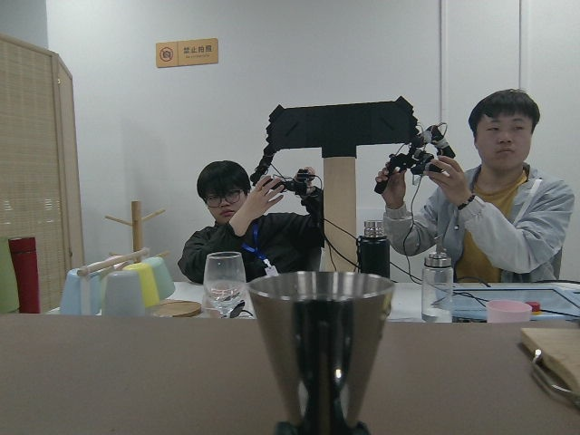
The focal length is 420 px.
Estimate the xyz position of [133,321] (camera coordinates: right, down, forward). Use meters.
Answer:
(-0.258, 0.167, 0.695)

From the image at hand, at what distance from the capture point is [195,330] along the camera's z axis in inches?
25.14

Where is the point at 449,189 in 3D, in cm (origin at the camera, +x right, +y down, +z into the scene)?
(45.1, -8.5, 119.4)

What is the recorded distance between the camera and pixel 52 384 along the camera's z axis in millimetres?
476

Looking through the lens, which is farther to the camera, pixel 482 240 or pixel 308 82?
pixel 308 82

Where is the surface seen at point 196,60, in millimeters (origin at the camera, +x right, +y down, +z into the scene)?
(-581, -985, 2598)

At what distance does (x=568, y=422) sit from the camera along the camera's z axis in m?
0.37

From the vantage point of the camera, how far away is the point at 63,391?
0.46 m

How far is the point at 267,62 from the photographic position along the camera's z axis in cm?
254.6

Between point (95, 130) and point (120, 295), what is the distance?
7.448 feet

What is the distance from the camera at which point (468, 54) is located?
237.9 centimetres

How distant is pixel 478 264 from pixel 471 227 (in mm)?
259

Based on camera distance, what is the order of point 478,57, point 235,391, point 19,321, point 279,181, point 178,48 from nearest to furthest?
point 235,391, point 19,321, point 279,181, point 478,57, point 178,48

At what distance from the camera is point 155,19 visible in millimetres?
2614

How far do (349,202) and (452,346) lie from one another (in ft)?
2.36

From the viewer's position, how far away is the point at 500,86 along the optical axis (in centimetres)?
236.9

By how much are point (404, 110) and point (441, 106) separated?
1.40 meters

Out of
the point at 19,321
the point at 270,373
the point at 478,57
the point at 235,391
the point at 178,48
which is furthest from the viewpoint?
the point at 178,48

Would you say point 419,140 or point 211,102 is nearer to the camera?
point 419,140

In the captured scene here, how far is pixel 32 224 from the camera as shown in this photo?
1.75 metres

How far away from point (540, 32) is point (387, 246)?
2.07 metres

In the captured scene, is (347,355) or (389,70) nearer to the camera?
(347,355)

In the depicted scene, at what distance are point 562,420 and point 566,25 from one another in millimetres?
2625
